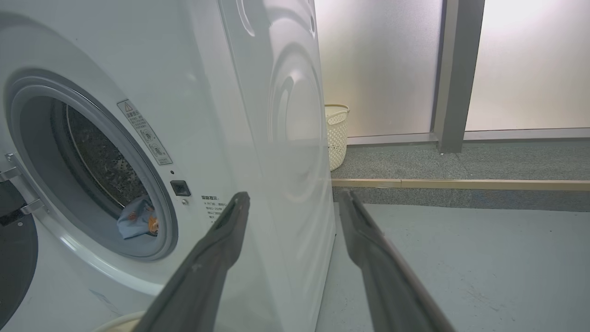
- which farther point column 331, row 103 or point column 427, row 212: point column 331, row 103
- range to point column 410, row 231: 76.3 centimeters
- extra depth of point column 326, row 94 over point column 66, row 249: 53.4 centimeters
